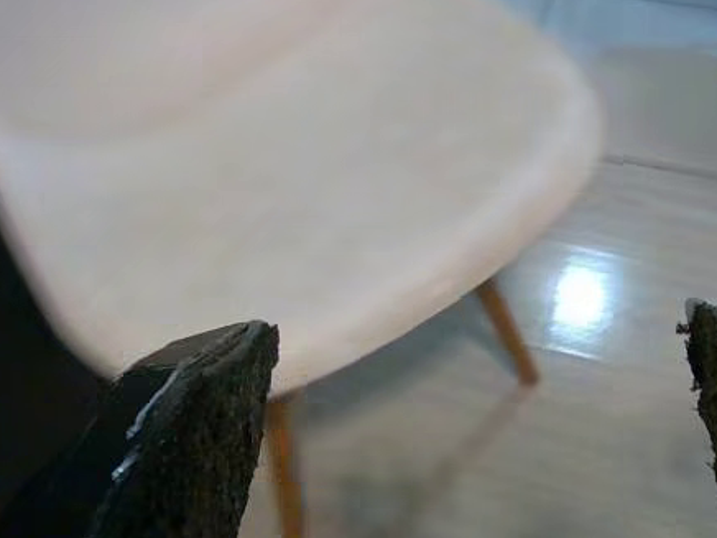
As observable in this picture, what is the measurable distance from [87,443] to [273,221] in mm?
448

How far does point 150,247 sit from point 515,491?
0.541 meters

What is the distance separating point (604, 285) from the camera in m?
0.948

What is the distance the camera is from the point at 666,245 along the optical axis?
38.27 inches

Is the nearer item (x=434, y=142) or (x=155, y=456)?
(x=155, y=456)

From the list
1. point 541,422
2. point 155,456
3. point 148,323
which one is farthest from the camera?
point 541,422

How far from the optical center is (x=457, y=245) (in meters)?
0.480

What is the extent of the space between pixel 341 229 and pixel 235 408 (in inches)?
16.35

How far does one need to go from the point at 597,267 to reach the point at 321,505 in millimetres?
515

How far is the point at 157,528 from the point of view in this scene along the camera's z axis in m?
0.070

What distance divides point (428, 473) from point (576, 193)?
0.465 m

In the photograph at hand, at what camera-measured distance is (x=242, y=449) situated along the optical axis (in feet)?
0.314

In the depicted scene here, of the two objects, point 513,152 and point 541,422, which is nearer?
point 513,152

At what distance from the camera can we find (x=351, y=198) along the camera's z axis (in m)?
0.526

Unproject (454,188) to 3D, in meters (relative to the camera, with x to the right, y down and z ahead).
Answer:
(0.076, -0.063, 0.520)

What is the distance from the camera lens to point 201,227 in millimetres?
515

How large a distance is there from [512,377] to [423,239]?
1.501 ft

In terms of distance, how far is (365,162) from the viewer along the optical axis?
0.552m

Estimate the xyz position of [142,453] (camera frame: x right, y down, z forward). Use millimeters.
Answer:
(-21, 18, 69)

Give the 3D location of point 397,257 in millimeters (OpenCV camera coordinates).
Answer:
(28, -8, 480)

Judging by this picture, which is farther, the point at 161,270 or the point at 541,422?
the point at 541,422

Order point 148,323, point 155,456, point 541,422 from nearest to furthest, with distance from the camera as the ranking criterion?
point 155,456, point 148,323, point 541,422

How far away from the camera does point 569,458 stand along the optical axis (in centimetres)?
81.5
